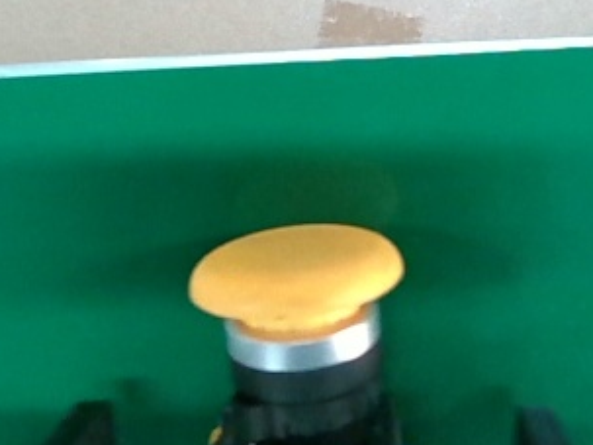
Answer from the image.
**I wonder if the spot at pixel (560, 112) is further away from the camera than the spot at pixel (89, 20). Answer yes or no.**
no

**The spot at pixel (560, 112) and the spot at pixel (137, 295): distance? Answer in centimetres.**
9.3 cm

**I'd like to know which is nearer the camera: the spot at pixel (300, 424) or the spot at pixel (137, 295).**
the spot at pixel (300, 424)

